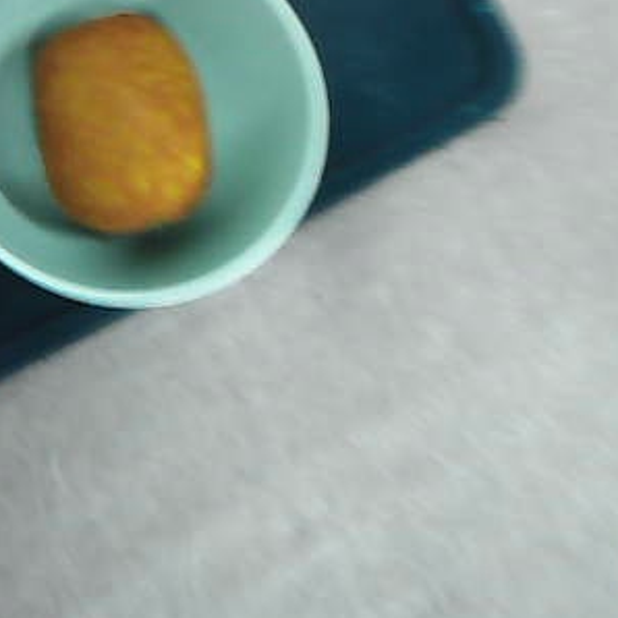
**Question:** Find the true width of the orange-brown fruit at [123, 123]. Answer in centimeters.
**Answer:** 5.4 centimeters.

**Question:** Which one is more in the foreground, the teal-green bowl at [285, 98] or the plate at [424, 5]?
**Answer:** The teal-green bowl.

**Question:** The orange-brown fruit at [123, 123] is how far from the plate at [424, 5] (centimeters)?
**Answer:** 14.3 centimeters.

